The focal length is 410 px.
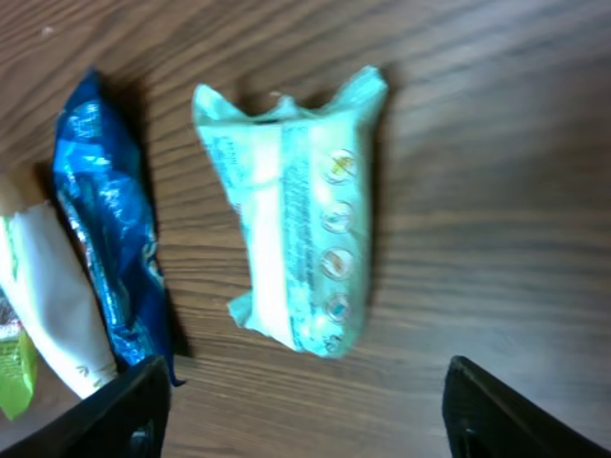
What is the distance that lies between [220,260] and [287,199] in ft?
0.319

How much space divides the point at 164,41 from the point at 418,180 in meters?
0.139

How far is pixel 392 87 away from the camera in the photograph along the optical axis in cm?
15.9

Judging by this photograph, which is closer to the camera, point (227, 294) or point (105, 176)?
point (105, 176)

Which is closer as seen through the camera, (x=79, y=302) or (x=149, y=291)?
(x=149, y=291)

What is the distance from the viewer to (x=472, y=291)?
0.562ft

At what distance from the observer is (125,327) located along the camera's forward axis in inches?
9.42

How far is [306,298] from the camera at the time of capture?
0.160 metres

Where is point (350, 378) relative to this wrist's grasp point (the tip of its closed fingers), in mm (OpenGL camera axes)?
(24, -45, -123)

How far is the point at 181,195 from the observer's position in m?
0.231

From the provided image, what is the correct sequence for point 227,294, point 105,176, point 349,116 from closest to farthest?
point 349,116 < point 105,176 < point 227,294

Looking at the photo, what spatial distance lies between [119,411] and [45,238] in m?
0.247

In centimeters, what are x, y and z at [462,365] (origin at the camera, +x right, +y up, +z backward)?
(3.3, -2.8, -8.6)

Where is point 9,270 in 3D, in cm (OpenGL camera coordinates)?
(-19.1, -2.7, -26.3)

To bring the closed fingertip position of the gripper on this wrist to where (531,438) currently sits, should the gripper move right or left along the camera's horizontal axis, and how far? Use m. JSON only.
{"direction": "right", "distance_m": 0.033}

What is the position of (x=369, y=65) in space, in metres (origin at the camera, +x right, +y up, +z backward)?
(0.025, 0.064, -0.160)

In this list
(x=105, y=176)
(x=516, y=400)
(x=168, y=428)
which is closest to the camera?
(x=516, y=400)

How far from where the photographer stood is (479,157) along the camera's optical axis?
0.153 meters

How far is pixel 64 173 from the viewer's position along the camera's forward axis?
21.0cm

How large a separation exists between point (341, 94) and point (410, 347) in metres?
0.119

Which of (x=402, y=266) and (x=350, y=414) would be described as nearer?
(x=402, y=266)

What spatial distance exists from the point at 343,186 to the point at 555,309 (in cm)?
9.6

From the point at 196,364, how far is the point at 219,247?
0.098 meters

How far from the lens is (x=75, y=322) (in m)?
0.291

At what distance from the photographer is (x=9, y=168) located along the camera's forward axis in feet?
0.994

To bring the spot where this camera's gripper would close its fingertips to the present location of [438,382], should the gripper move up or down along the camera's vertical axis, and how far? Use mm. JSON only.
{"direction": "down", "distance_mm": 38}

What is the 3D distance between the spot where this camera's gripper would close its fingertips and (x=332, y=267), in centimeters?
6.7
